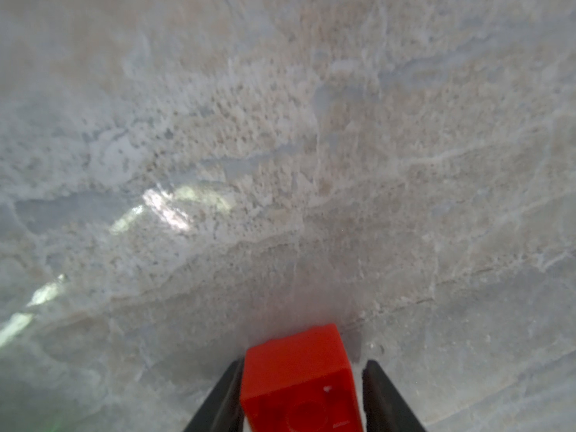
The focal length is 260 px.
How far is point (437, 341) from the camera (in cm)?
10.4
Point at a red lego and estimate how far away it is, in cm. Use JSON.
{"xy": [275, 391], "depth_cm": 7.5}
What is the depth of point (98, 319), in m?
0.084
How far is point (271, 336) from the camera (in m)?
0.094
